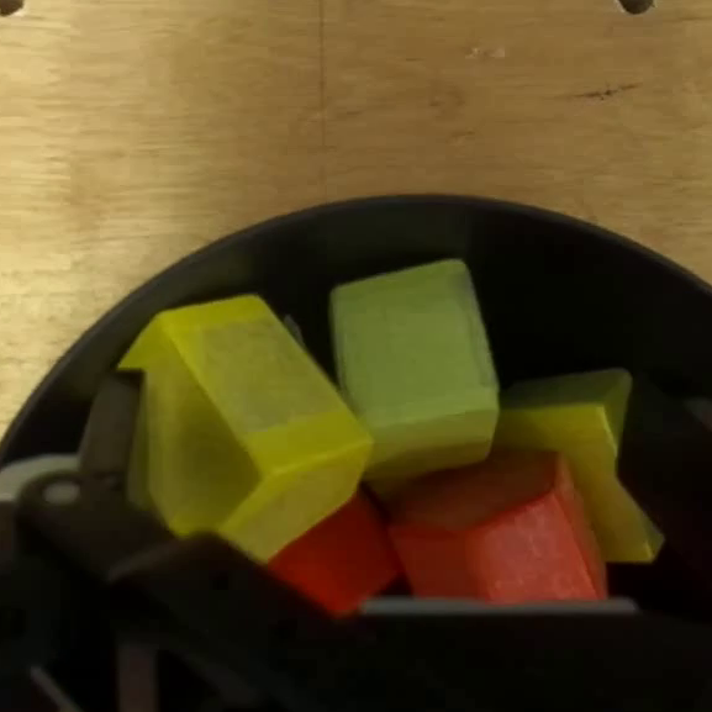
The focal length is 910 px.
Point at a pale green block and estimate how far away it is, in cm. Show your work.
Location: (407, 373)
Endpoints: (392, 272), (439, 468)
Size in pixels = √((439 − 392)² + (468 − 272)²) = 202 px
True size ≈ 4.1 cm
Distance = focal length × true size ÷ size in pixels = 910 × 4.1 ÷ 202 = 18.5 cm
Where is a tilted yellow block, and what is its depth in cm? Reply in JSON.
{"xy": [254, 384], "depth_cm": 16.4}
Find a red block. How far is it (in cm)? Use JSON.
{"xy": [538, 553], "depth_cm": 16.6}
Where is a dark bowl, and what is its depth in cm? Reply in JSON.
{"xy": [623, 310], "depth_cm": 17.1}
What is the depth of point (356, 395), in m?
0.177
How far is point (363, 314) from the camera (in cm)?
18.2
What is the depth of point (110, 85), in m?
0.228
